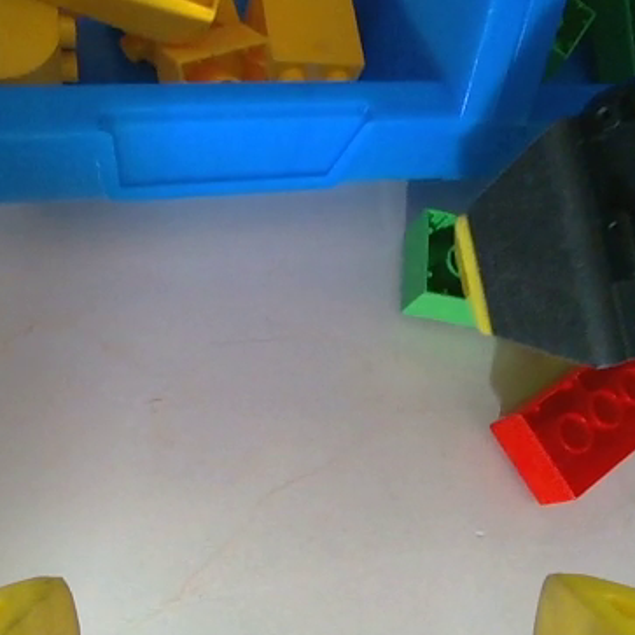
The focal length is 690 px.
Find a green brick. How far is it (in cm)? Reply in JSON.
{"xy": [431, 279], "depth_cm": 22.7}
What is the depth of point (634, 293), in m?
0.16
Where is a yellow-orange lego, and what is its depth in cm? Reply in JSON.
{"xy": [300, 7], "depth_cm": 22.1}
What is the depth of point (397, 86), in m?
0.20
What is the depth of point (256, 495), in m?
0.21
